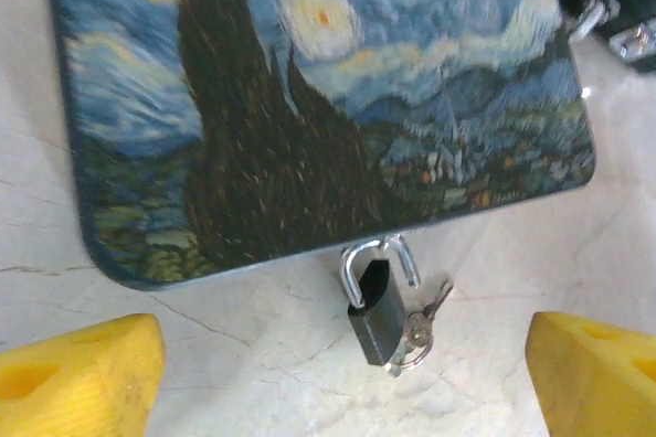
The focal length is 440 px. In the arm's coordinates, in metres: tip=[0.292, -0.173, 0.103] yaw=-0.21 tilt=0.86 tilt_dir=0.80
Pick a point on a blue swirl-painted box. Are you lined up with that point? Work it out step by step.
Blue swirl-painted box: at (315, 73)
Spot straight below the gripper: (225, 313)
Error right in the image ≈ -0.004 m
Error up in the image ≈ 0.063 m
Image right, in the arm's axes = (cos(yaw), sin(yaw)) = (cos(-0.21), sin(-0.21)) = (0.978, -0.208)
Image up, in the arm's axes = (-sin(yaw), cos(yaw)) = (0.208, 0.978)
Move = error right × image right + error up × image up = -0.004 × (0.978, -0.208) + 0.063 × (0.208, 0.978) = (0.009, 0.062) m
New position = tip + move = (0.292, -0.173) + (0.009, 0.062) = (0.301, -0.111) m
Length of the move = √(0.009² + 0.062²) = 0.063 m
Lined up (within 0.02 m)? 0.063 ≥ 0.02, so no
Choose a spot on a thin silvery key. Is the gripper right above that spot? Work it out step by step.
Thin silvery key: at (426, 319)
Spot straight below the gripper: (225, 313)
Error right in the image ≈ 0.097 m
Error up in the image ≈ -0.007 m
Image right, in the arm's axes = (cos(yaw), sin(yaw)) = (cos(-0.21), sin(-0.21)) = (0.978, -0.208)
Image up, in the arm's axes = (-sin(yaw), cos(yaw)) = (0.208, 0.978)
Move = error right × image right + error up × image up = 0.097 × (0.978, -0.208) + (-0.007) × (0.208, 0.978) = (0.093, -0.027) m
New position = tip + move = (0.292, -0.173) + (0.093, -0.027) = (0.385, -0.200) m
Length of the move = √(0.093² + (-0.027)²) = 0.097 m
Lined up (within 0.02 m)? 0.097 ≥ 0.02, so no
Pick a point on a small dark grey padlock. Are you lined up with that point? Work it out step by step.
Small dark grey padlock: at (380, 321)
Spot straight below the gripper: (225, 313)
Error right in the image ≈ 0.052 m
Error up in the image ≈ -0.004 m
Image right, in the arm's axes = (cos(yaw), sin(yaw)) = (cos(-0.21), sin(-0.21)) = (0.978, -0.208)
Image up, in the arm's axes = (-sin(yaw), cos(yaw)) = (0.208, 0.978)
Move = error right × image right + error up × image up = 0.052 × (0.978, -0.208) + (-0.004) × (0.208, 0.978) = (0.050, -0.015) m
New position = tip + move = (0.292, -0.173) + (0.050, -0.015) = (0.342, -0.188) m
Length of the move = √(0.050² + (-0.015)²) = 0.052 m
Lined up (within 0.02 m)? 0.052 ≥ 0.02, so no
